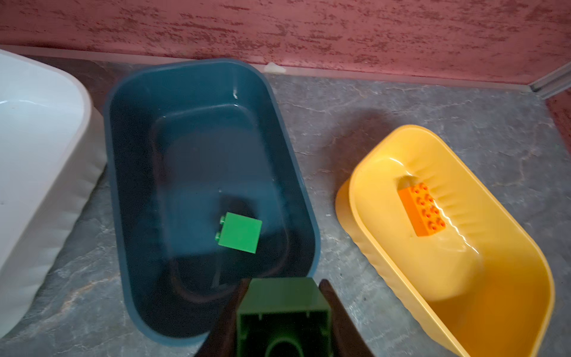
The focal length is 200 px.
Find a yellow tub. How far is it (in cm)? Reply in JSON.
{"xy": [470, 279], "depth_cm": 27.6}
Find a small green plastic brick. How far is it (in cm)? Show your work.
Location: (238, 236)
Opposite edges: (222, 228), (259, 237)
Span in the image = √((259 − 222)² + (237 − 228)²) = 38 px
True span ≈ 3.9 cm
Distance from the camera = focal length × true span ÷ span in the image = 200 × 3.9 ÷ 38 = 20.5 cm
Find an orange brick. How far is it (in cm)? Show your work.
Location: (417, 200)
Opposite edges: (408, 215), (434, 204)
Span in the image = √((434 − 408)² + (215 − 204)²) = 28 px
True span ≈ 3.7 cm
Distance from the camera = focal length × true span ÷ span in the image = 200 × 3.7 ÷ 28 = 26.4 cm
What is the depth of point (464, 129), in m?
0.361
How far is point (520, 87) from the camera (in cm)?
42.1
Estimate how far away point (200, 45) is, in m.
0.299
